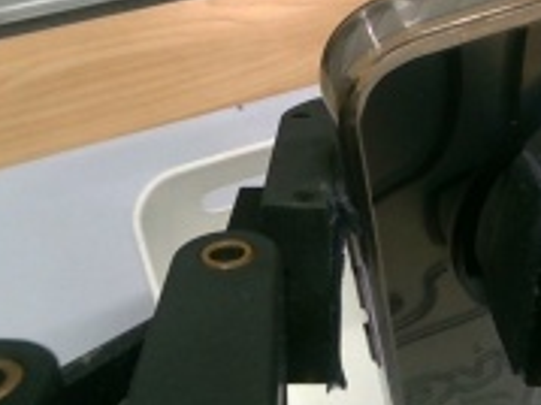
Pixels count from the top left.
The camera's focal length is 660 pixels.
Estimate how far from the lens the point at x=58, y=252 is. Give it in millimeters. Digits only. 342
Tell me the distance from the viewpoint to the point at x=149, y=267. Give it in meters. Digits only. 0.235
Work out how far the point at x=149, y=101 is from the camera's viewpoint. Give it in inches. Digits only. 15.9
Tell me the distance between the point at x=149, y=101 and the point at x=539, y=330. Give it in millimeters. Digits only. 347
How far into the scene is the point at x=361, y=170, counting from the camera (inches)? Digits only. 3.3
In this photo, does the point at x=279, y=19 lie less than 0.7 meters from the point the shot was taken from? Yes
